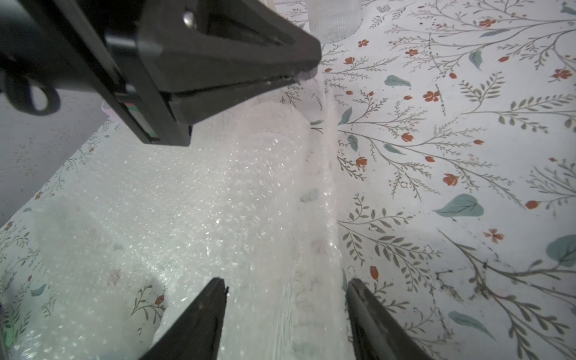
**The loose bubble wrap sheet at (193, 199), left or right of the fingertips, and how much? No need to be exact. Say it as you would aloud.**
Left: twelve centimetres.

**Along the tool's pointing axis, how far past the tip is the loose bubble wrap sheet at (193, 199)? No need to be exact. Say it as you would aloud.**
Sixteen centimetres.

